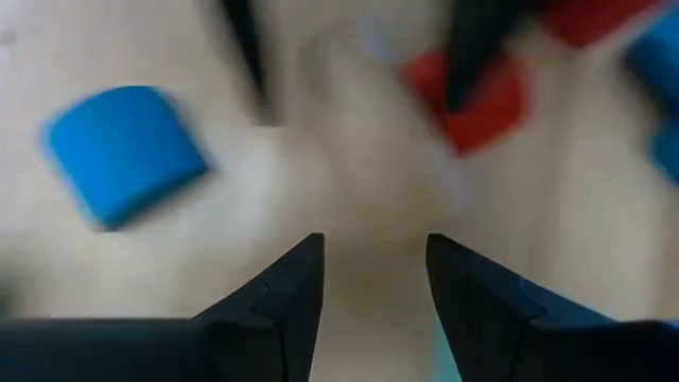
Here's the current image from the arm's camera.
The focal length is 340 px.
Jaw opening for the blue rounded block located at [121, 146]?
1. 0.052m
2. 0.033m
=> 2. 0.033m
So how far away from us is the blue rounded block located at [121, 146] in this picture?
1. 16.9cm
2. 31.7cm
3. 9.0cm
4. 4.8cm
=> 3. 9.0cm
